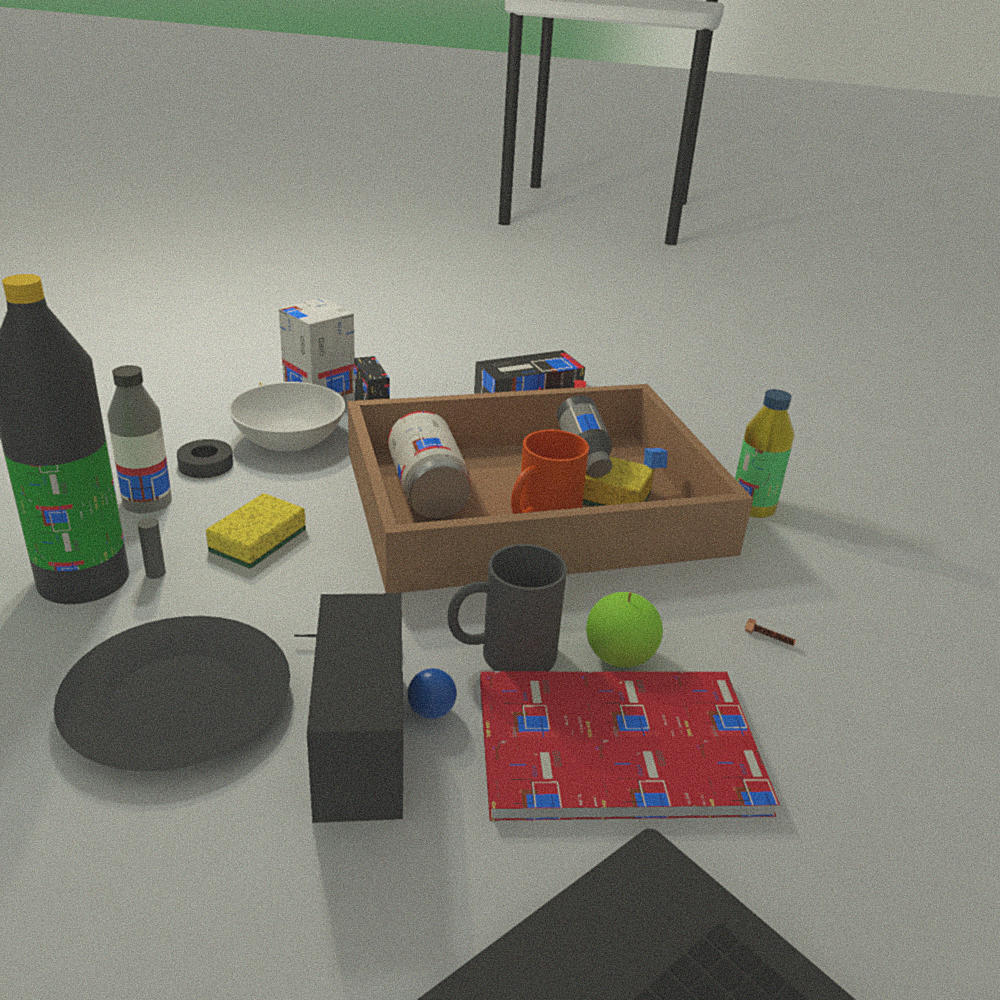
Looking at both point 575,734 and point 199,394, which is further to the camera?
point 199,394

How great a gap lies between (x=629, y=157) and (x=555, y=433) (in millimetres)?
2070

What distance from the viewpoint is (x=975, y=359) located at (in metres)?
1.632

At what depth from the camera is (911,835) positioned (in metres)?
0.749

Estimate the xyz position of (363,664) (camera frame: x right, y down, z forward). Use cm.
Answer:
(-10.6, 12.8, 74.2)

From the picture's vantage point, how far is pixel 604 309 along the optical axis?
1.737 metres

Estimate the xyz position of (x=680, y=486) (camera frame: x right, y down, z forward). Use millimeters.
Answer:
(223, -17, 1179)

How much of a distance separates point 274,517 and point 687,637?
0.453 metres

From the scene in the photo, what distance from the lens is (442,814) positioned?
0.740m

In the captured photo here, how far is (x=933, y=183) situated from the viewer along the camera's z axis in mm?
2835

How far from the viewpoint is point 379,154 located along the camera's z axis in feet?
8.974

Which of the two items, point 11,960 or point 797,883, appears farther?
point 797,883

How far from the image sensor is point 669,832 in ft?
2.422

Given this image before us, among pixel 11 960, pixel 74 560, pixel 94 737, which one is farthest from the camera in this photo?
pixel 74 560

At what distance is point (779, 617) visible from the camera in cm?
98.0

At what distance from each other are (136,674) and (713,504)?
598mm

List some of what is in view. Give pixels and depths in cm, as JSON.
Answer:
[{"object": "bottle", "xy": [138, 443], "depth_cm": 103.2}, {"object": "box", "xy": [528, 373], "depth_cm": 134.6}]

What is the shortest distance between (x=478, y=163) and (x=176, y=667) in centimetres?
216.8
